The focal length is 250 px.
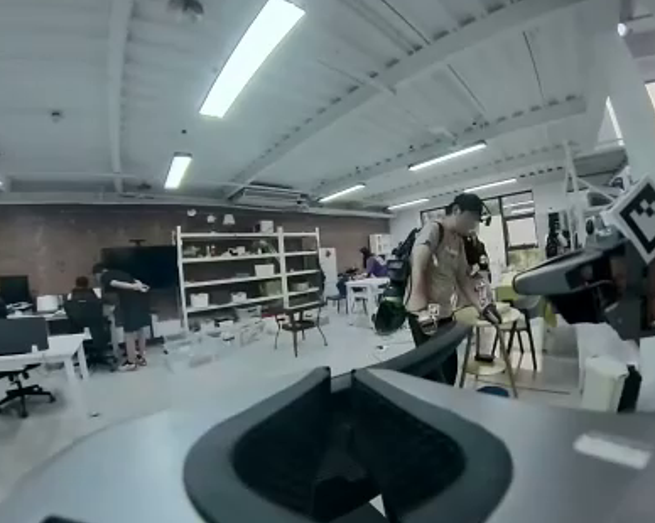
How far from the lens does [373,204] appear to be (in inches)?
190.62

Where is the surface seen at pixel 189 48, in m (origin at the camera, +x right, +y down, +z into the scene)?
(-1.072, -1.616, 1.441)

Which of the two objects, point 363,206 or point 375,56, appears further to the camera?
point 363,206

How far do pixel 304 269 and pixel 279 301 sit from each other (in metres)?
0.869

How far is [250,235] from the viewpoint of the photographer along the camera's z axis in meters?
4.961

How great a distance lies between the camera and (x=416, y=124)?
9.935 feet

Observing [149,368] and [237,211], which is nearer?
[149,368]

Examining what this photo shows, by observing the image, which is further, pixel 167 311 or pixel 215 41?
pixel 167 311

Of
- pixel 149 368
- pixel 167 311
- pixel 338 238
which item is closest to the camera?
pixel 149 368

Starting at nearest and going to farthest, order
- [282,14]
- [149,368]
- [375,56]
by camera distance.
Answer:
1. [282,14]
2. [375,56]
3. [149,368]

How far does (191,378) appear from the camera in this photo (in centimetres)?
273.7

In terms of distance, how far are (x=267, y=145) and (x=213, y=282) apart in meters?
2.651

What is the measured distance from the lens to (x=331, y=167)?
443.3 cm

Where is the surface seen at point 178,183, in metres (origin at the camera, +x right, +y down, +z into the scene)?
(-2.208, -1.132, 3.347)

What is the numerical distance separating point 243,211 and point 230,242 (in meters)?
0.694

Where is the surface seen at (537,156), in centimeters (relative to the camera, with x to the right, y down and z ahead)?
(378.3, -185.7, 354.6)

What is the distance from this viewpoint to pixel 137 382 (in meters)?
2.549

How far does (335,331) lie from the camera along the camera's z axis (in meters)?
4.298

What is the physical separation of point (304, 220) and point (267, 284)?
5.165ft

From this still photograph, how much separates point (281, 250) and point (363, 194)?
204.8 cm

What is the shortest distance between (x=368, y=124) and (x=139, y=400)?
414.9 cm

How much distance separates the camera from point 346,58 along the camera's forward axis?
1.820 metres

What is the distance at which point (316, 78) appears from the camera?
2077 millimetres
